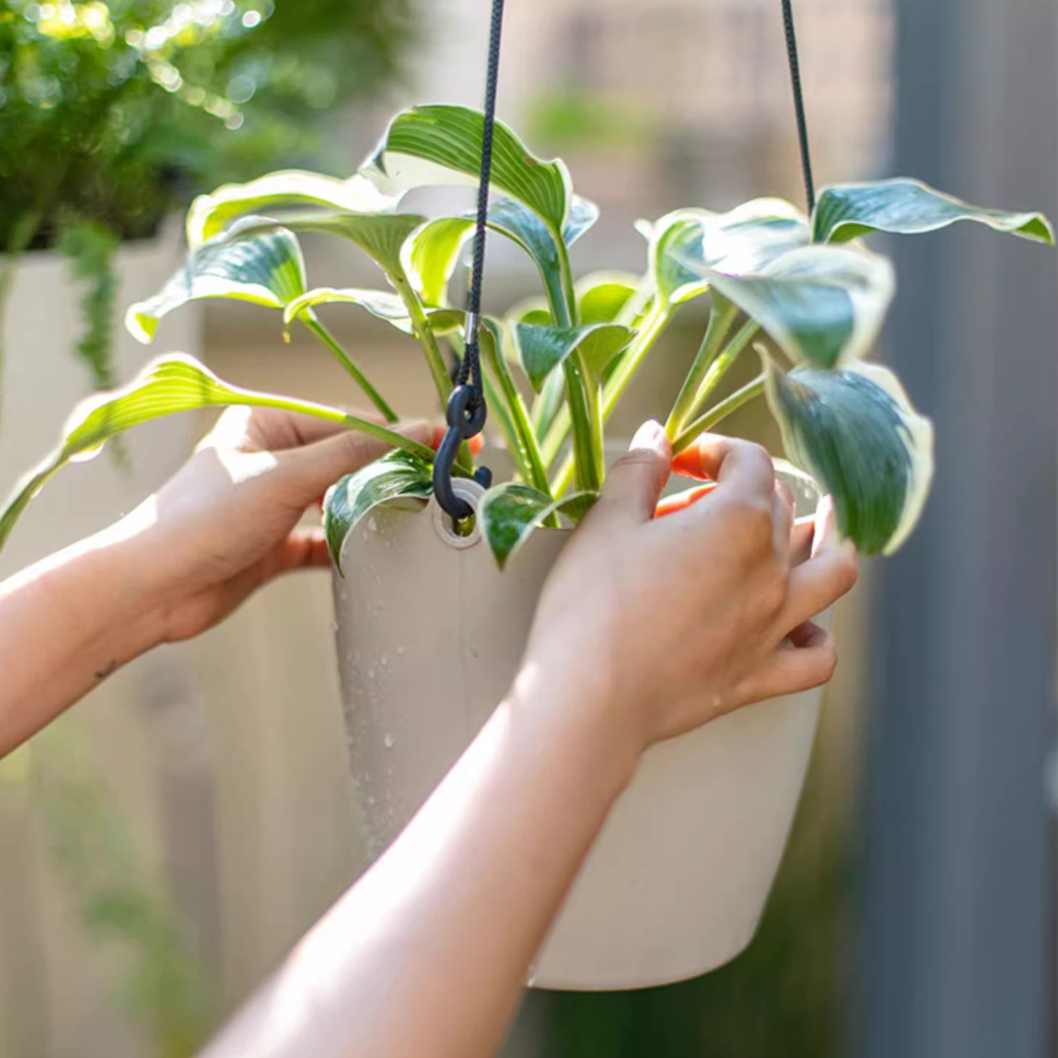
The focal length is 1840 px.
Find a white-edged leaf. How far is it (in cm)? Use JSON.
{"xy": [460, 161], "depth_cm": 74.6}
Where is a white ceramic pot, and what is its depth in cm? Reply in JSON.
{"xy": [656, 827], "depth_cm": 77.4}
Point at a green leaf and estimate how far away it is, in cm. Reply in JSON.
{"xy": [280, 195], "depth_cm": 81.8}
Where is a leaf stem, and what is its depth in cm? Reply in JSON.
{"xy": [608, 394], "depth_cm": 83.3}
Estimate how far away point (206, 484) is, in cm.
85.3
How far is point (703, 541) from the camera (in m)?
0.685
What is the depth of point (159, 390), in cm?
79.0
